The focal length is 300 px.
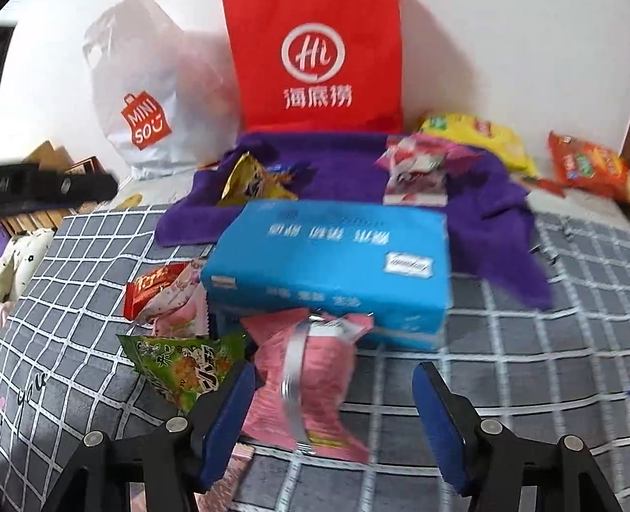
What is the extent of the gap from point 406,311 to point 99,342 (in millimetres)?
263

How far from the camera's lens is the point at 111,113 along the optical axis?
391 mm

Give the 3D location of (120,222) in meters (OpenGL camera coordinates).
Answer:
(-0.267, 0.052, -0.352)

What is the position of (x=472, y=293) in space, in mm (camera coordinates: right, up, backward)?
(123, -27, -215)

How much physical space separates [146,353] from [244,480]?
0.089 m

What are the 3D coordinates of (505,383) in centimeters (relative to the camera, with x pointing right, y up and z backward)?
(12.5, -8.1, -15.6)

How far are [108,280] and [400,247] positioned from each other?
30.0cm

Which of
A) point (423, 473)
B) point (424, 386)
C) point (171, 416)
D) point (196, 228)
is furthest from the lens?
point (196, 228)

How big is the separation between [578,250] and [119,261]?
19.90 inches

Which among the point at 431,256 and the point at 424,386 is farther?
the point at 431,256

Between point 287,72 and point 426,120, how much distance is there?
20.6 cm

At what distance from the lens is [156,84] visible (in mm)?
343

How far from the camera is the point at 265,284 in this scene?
177 mm

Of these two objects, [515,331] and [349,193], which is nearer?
[515,331]

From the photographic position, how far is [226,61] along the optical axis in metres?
0.445

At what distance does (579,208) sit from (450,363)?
12.96 inches

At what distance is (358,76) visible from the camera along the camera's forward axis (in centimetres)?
34.0

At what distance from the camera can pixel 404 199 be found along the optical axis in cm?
30.6

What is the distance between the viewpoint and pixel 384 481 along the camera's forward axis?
0.409 feet

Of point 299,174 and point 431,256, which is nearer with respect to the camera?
point 431,256

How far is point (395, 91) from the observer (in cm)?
34.0

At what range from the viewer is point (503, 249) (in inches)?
8.06

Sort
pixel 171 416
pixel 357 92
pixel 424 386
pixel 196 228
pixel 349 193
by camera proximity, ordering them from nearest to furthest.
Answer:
pixel 424 386 → pixel 171 416 → pixel 196 228 → pixel 349 193 → pixel 357 92
